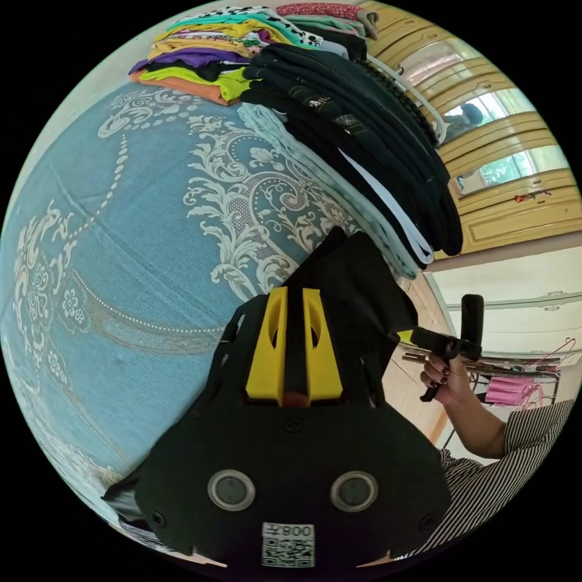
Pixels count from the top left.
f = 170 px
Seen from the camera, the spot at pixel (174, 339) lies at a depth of 0.22 meters.
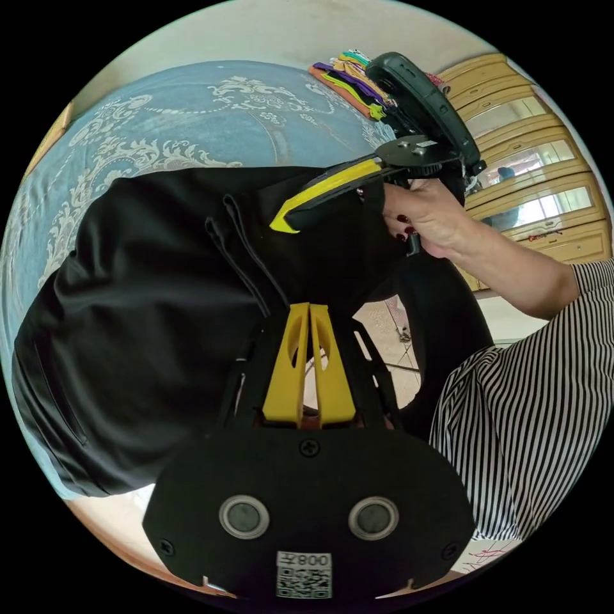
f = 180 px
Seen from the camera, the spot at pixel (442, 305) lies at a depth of 0.46 meters.
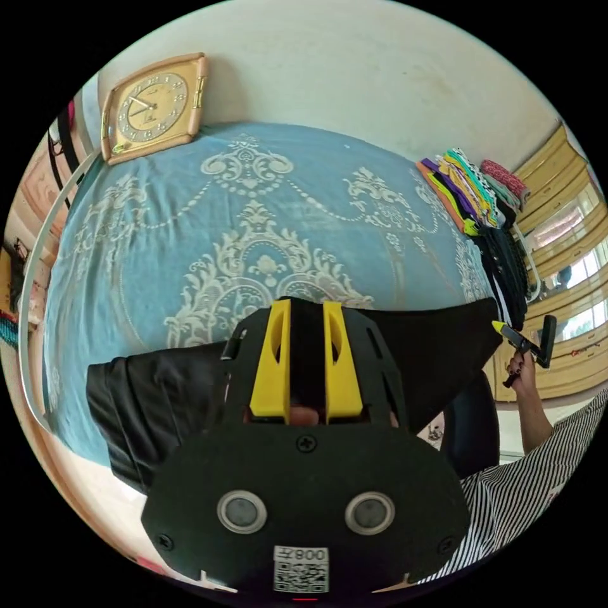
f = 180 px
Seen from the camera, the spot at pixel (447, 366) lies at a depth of 0.46 meters.
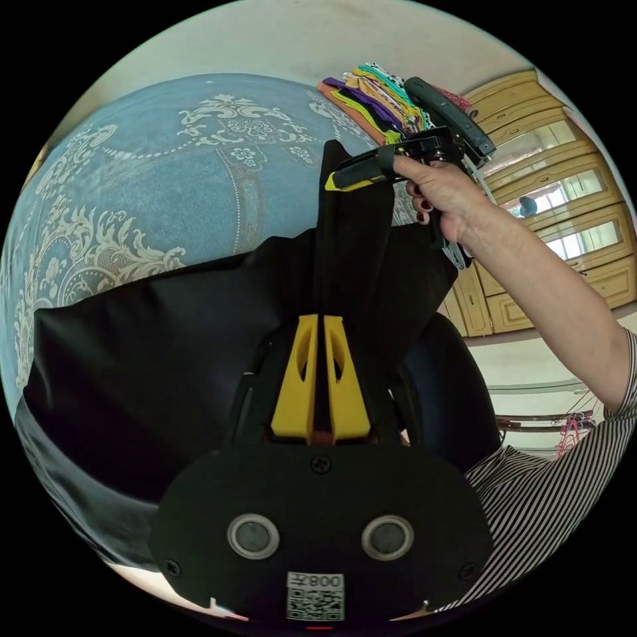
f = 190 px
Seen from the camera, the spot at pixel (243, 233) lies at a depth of 0.27 meters.
